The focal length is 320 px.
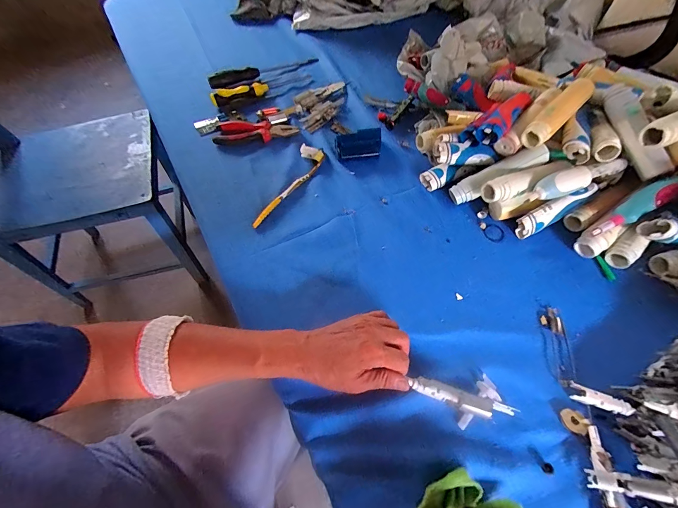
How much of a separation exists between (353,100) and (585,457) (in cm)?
65.3

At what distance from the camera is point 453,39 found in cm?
57.3

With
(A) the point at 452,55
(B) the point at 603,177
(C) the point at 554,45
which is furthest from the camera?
(C) the point at 554,45

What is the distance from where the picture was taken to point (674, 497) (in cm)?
28.3

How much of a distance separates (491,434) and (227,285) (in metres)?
0.366

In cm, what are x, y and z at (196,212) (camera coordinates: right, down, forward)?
(-22.7, -6.6, 50.4)

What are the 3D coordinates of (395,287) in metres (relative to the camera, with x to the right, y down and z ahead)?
(0.077, 0.046, 0.433)

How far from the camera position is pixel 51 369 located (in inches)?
11.41

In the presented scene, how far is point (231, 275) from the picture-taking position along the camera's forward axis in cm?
45.0

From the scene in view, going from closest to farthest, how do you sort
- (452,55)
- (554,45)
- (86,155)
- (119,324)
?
(119,324)
(452,55)
(554,45)
(86,155)

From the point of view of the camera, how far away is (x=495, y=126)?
445 mm

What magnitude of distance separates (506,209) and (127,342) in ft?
1.678

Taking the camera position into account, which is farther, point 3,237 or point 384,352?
point 3,237

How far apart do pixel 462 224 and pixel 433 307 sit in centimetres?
14.6

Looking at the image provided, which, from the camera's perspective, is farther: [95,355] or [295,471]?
[295,471]

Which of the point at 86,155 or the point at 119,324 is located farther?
the point at 86,155

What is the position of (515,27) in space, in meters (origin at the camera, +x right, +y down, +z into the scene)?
(0.381, -0.490, 0.683)

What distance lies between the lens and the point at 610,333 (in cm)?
38.8

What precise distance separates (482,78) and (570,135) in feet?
0.694

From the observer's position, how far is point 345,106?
625 mm

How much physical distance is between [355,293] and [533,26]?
2.307ft

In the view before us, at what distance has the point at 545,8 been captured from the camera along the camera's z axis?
69.8 cm

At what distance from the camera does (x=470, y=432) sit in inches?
13.28
